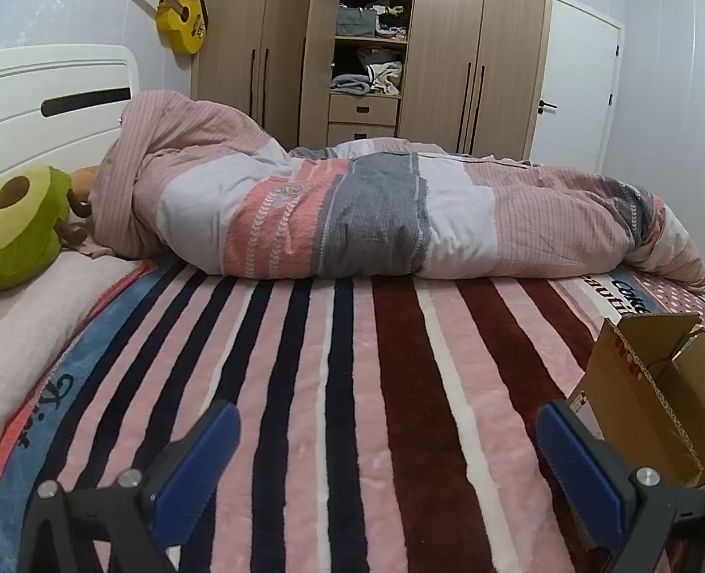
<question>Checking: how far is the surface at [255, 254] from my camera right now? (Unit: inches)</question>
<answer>That's 22.7 inches.</answer>
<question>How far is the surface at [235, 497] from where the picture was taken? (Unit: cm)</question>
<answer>Maybe 27.5 centimeters.</answer>
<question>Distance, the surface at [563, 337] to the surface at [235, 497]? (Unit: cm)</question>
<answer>They're about 50.6 centimeters apart.</answer>
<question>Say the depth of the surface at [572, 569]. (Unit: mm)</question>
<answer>It's roughly 188 millimeters from the lens.</answer>
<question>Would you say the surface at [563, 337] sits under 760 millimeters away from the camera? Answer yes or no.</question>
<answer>yes</answer>
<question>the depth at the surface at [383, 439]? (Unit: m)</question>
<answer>It's about 0.339 meters away.</answer>
